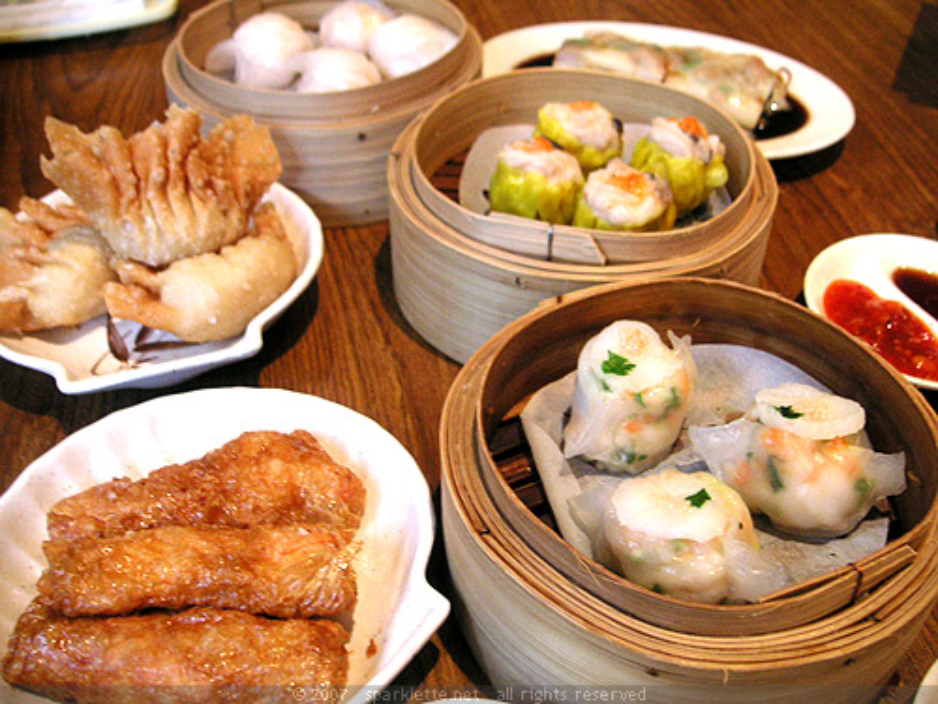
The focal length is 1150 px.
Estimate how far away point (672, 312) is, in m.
0.395
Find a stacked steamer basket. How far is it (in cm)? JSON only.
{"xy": [535, 254], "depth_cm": 40.6}
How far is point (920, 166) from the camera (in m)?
0.565
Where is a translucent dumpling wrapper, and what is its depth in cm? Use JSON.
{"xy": [687, 72], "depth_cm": 57.4}
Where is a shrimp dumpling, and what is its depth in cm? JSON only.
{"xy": [801, 460], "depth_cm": 35.0}
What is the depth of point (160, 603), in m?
0.336
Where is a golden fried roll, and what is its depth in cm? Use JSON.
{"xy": [222, 490], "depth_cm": 36.3}
